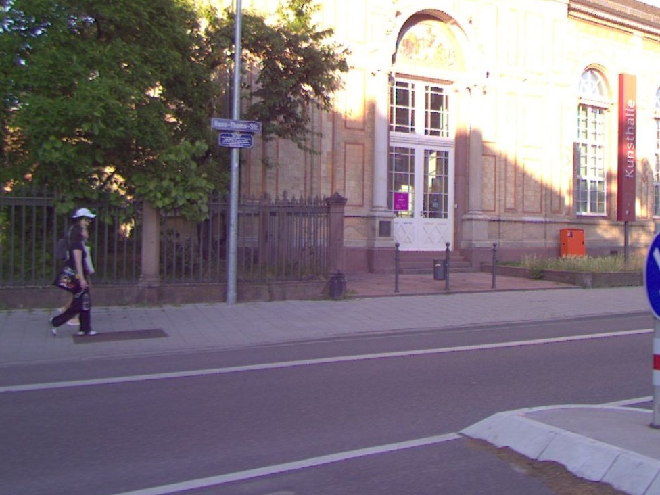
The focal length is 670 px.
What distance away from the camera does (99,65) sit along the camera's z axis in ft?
37.2

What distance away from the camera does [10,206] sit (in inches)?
480

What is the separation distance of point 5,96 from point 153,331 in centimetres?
450

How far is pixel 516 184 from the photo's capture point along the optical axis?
73.6 ft

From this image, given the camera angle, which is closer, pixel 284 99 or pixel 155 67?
pixel 155 67

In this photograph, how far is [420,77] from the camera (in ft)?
68.8

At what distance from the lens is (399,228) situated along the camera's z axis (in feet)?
68.4

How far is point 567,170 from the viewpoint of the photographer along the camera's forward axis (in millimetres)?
24748

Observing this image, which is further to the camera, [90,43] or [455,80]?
[455,80]

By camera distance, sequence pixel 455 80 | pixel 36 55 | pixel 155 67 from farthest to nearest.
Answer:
pixel 455 80 → pixel 155 67 → pixel 36 55

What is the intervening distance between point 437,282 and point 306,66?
5.70 meters

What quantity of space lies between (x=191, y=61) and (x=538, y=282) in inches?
378

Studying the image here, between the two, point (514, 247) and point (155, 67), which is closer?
point (155, 67)

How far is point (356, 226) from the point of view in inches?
778

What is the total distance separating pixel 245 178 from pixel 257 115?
3.19m

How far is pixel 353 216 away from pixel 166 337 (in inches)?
424

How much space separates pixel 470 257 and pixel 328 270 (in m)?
8.39

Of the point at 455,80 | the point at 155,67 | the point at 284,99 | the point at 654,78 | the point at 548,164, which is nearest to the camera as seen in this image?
the point at 155,67

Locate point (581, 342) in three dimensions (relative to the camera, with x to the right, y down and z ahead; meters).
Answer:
(3.47, 1.26, 9.02)

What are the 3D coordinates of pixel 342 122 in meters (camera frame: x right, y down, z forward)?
(0.39, -3.52, 19.44)

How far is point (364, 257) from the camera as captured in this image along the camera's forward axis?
64.0ft

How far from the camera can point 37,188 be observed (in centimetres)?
1218

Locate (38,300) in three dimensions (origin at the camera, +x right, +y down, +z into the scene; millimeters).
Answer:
(-5012, 872, 11932)
